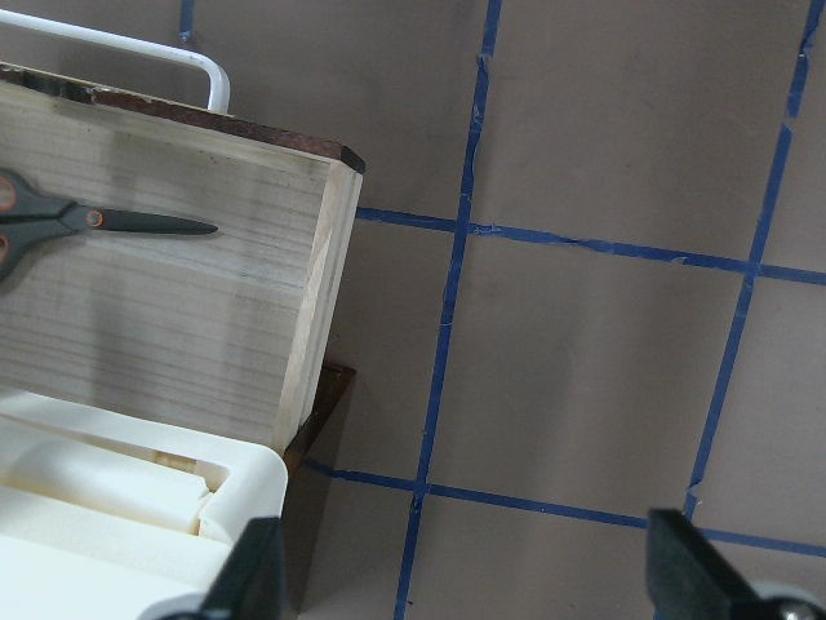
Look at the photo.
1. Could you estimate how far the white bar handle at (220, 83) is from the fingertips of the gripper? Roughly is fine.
~29 cm
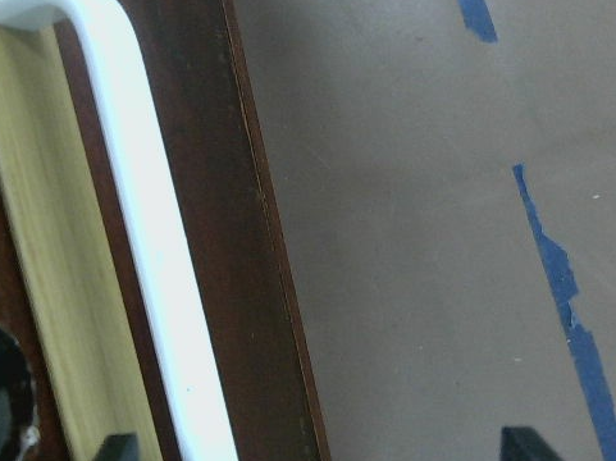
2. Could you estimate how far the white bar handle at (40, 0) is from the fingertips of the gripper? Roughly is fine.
~13 cm
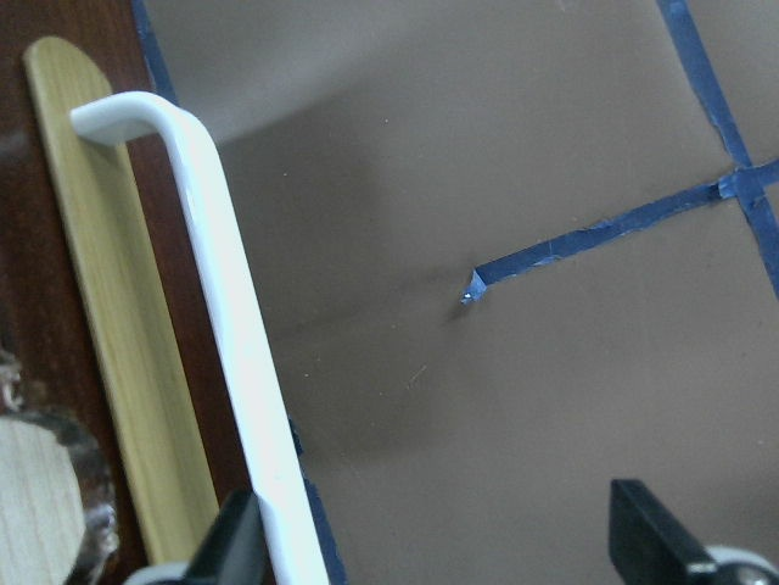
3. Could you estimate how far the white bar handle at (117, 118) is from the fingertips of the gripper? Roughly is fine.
~13 cm
